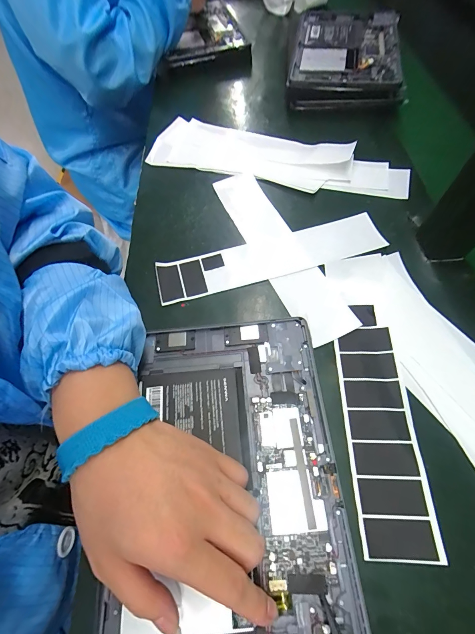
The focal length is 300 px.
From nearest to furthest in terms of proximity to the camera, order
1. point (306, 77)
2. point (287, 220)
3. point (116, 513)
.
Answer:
point (116, 513), point (287, 220), point (306, 77)

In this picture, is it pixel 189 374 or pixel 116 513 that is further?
pixel 189 374

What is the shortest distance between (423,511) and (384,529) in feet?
0.110

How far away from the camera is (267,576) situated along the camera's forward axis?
20.0 cm

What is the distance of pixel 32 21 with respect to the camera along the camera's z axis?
48.2 cm

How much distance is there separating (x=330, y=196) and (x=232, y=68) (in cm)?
39.2

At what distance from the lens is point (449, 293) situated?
0.369 m

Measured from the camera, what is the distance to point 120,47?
51.0cm

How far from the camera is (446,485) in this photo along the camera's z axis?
24.0 centimetres

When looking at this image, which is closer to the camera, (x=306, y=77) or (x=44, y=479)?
(x=44, y=479)

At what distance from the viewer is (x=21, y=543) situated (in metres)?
0.214

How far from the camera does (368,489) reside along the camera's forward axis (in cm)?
24.2

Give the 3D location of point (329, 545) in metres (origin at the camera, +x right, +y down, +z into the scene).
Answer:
(0.063, 0.155, 0.206)

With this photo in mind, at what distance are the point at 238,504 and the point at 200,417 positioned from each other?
7.6 centimetres

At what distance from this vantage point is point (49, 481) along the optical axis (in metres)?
0.258

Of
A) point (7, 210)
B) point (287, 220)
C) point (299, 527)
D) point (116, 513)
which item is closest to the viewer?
point (116, 513)

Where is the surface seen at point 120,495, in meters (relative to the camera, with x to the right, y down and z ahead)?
(-0.064, 0.099, 0.167)

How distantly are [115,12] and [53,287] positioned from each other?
0.556 metres

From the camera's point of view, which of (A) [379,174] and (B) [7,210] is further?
(A) [379,174]

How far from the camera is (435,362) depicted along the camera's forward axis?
28.4 centimetres

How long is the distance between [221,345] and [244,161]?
1.004 ft

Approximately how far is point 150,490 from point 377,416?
0.648 feet

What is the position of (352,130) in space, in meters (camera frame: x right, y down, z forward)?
(0.192, -0.313, 0.506)
